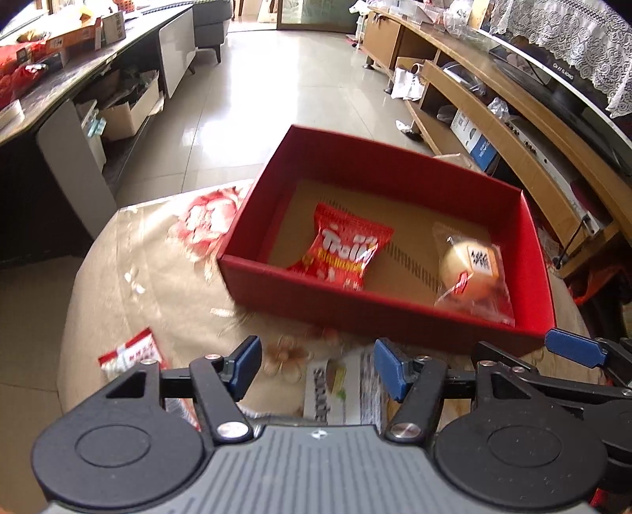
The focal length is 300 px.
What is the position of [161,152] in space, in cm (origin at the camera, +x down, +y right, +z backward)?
(-37.2, -48.0, -75.2)

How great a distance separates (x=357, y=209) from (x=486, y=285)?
158mm

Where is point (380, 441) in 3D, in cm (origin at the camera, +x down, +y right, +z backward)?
(3.7, 1.4, -5.6)

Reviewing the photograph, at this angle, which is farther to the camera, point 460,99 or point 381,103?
point 381,103

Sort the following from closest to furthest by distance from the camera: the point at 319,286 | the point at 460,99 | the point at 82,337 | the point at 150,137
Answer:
1. the point at 319,286
2. the point at 82,337
3. the point at 460,99
4. the point at 150,137

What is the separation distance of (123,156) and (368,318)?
67.8cm

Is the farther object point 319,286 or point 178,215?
point 178,215

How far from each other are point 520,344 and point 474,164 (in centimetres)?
30.8

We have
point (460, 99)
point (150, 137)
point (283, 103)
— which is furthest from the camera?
point (283, 103)

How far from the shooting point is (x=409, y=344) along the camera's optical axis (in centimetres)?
23.9

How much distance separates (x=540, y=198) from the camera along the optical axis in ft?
1.331

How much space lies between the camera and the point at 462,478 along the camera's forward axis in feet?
0.134

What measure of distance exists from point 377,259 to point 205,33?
4.969ft

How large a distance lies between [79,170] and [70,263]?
7.90 inches

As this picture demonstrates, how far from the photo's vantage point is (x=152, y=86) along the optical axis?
0.634 meters

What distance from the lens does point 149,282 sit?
0.803ft

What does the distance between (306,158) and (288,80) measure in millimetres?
1098

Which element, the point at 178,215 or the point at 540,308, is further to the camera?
the point at 178,215

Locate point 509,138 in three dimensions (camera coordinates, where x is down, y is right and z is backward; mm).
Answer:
(-272, 381, -451)

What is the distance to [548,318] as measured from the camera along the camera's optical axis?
0.197m

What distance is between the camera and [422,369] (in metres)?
0.094

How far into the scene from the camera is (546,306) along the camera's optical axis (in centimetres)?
20.2

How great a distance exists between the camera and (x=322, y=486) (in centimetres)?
4.4
